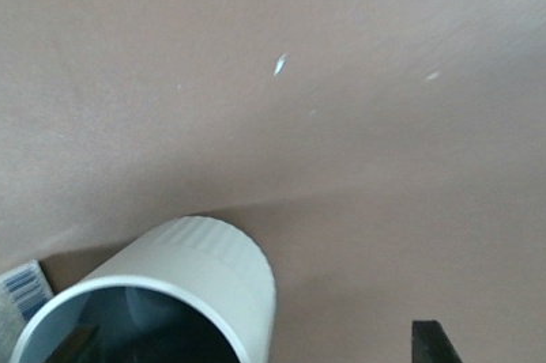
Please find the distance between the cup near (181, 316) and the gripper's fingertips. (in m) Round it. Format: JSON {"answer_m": 0.10}
